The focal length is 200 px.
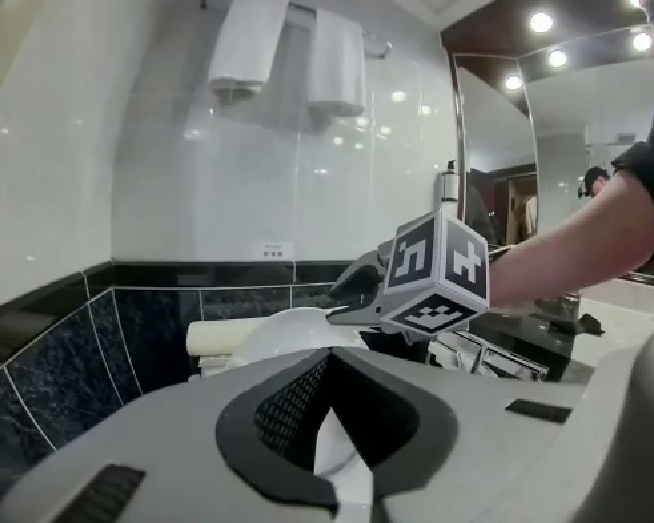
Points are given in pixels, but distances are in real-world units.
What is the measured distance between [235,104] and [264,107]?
2.91 inches

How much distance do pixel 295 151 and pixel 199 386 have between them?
52.5 cm

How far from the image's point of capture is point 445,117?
0.66m

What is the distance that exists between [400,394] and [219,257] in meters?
0.48

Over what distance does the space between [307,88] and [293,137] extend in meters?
0.13

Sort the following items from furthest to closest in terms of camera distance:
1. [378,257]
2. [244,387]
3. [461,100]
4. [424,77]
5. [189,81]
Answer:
[461,100] → [424,77] → [189,81] → [378,257] → [244,387]

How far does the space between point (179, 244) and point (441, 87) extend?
1.15 m

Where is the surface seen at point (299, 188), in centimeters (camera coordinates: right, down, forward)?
(-7.3, -18.9, 49.5)

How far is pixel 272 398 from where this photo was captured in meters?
0.07

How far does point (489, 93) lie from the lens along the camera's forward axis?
2.130ft

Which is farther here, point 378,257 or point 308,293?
point 308,293

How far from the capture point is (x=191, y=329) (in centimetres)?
39.1

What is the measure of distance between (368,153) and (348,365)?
607 millimetres

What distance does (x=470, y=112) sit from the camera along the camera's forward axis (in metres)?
0.67

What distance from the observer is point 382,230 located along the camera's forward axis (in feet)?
2.06

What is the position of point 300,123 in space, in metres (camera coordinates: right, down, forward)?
(-0.072, -0.364, 0.457)

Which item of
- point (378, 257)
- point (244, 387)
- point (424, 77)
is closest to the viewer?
point (244, 387)

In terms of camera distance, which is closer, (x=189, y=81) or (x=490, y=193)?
(x=189, y=81)

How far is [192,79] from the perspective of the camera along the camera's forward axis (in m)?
0.32

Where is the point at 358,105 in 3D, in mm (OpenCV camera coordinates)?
(76, -373, 398)

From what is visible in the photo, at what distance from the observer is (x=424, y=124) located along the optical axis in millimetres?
622

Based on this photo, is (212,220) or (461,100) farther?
(461,100)

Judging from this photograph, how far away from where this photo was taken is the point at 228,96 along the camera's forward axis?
372 millimetres
